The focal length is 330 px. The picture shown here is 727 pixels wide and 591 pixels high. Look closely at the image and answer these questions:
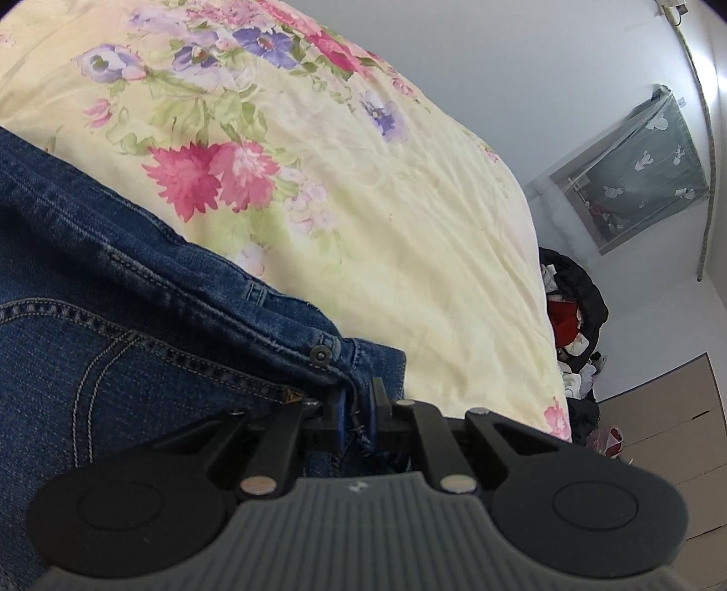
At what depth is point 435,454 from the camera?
68mm

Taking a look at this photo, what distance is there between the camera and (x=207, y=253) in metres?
0.176

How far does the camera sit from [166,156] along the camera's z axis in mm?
186

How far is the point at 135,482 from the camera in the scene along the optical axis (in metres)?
0.050

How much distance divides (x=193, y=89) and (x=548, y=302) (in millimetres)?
2064

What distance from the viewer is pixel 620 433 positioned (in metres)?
1.831

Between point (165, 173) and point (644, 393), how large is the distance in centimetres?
298.1

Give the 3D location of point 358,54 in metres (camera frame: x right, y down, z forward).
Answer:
(-0.003, -0.470, 0.513)

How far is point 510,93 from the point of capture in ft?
4.532

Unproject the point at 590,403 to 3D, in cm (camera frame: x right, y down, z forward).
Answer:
(110.5, 47.5, 131.3)

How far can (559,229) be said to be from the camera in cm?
195.6

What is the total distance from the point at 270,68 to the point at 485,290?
34.8cm

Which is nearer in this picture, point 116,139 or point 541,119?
point 116,139

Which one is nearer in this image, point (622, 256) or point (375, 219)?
point (375, 219)

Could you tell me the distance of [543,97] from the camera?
1.345 meters

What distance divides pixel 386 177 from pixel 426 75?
150.4 centimetres

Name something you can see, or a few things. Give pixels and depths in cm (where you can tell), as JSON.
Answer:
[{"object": "bedspread", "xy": [364, 182], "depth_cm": 29.9}, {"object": "jeans", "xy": [136, 309]}, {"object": "patterned curtain", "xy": [636, 168], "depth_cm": 146.2}]
